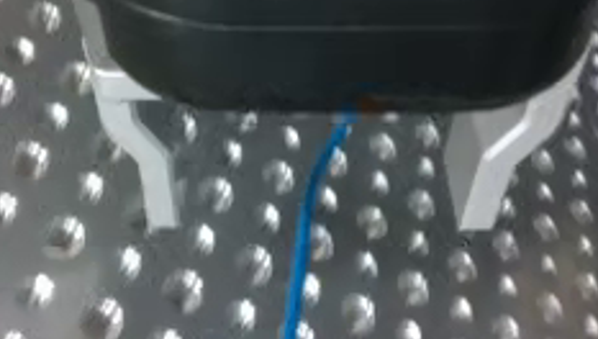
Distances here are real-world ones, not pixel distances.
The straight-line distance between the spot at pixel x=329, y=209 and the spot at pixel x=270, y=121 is three centimetres.
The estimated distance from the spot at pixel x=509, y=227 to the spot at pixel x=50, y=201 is fourteen centimetres.
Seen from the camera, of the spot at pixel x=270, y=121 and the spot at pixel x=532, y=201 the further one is the spot at pixel x=532, y=201.
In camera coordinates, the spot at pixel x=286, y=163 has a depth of twenty-one centimetres.
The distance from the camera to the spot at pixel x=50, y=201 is seventeen centimetres.
